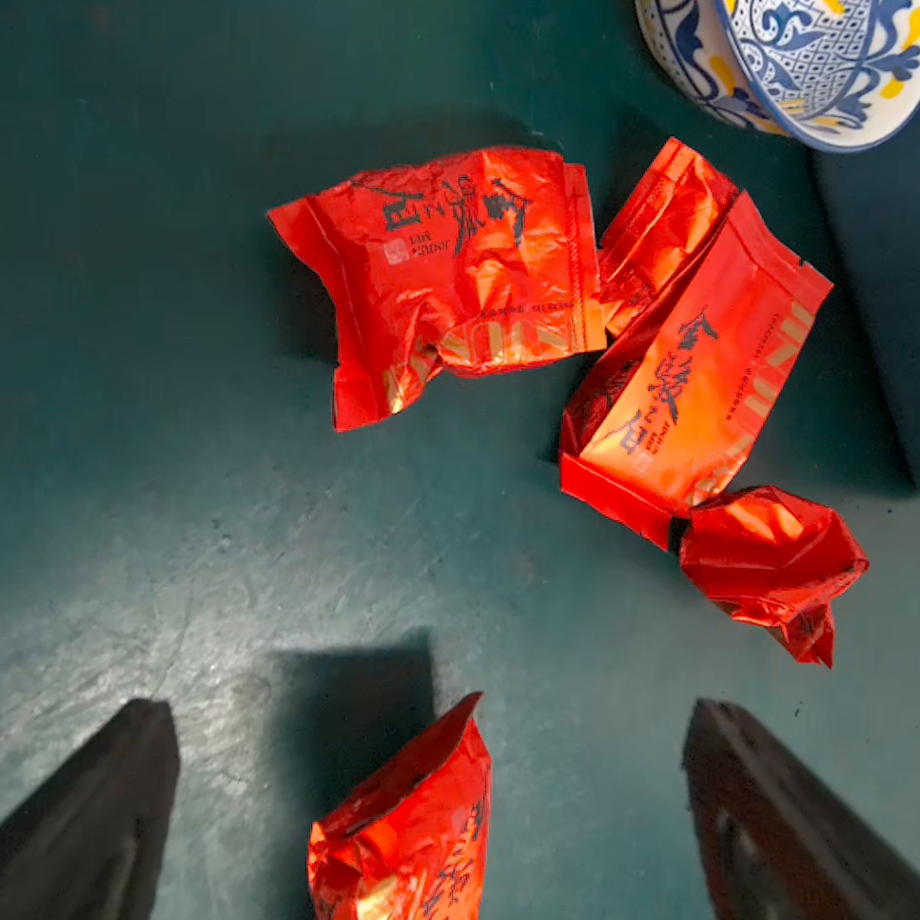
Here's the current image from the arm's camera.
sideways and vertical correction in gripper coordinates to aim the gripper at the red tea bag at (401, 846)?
left: 0.8 cm, then down: 7.0 cm
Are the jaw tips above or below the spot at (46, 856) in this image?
above
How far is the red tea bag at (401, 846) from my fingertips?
7.5 cm
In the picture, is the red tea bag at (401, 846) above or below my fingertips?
below
